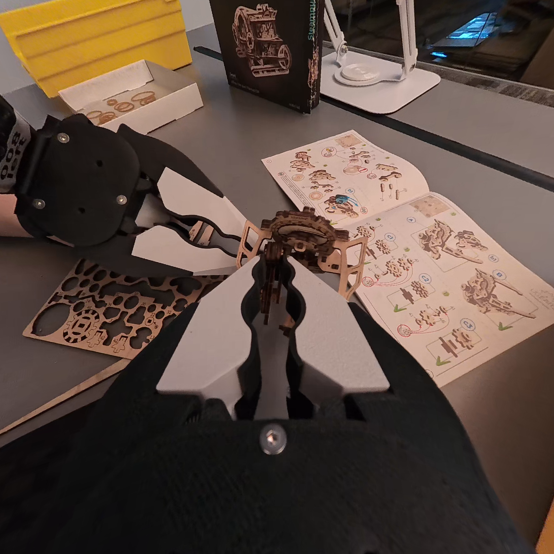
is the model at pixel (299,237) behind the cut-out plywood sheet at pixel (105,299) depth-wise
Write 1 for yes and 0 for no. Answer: 0
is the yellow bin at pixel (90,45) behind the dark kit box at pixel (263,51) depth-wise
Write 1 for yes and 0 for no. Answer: 1
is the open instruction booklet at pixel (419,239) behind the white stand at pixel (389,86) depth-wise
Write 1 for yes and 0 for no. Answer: 0
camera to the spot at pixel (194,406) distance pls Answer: Looks like 61 mm.
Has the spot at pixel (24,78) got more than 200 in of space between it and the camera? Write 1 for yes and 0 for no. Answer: 0
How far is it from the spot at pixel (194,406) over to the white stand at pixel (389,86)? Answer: Straight line: 509 mm.
